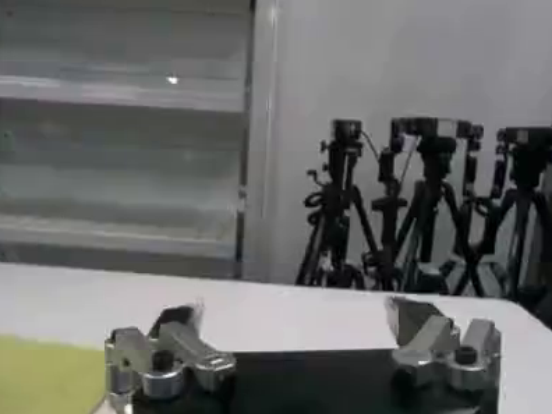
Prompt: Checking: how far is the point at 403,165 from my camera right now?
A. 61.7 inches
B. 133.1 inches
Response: A.

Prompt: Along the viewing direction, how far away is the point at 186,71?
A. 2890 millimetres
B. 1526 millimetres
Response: B.

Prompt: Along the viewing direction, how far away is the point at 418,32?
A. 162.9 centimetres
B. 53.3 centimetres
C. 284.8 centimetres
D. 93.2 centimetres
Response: A.

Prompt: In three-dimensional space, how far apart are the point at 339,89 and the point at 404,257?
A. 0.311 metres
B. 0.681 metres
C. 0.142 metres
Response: B.

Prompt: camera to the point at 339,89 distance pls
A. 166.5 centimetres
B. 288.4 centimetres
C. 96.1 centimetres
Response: A.

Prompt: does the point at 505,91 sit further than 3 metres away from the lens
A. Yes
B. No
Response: B.

